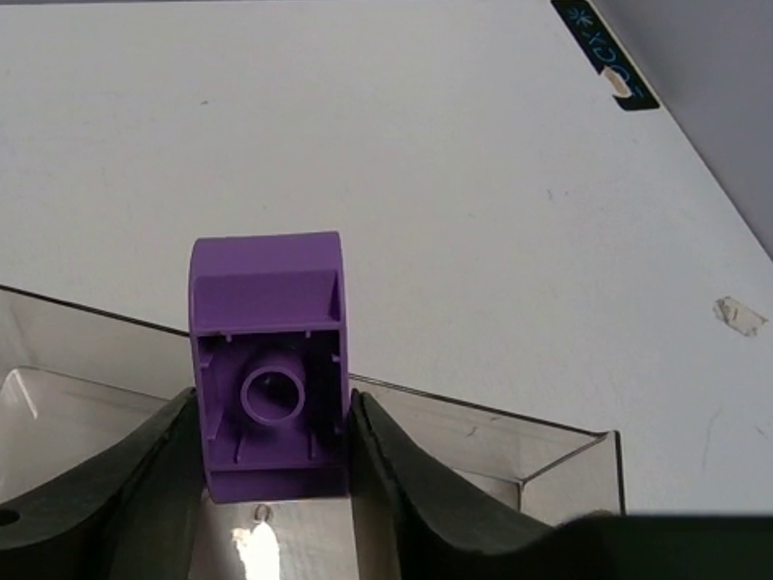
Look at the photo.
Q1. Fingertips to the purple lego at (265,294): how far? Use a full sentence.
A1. From the fingertips, the distance to the purple lego comes to 3.3 cm.

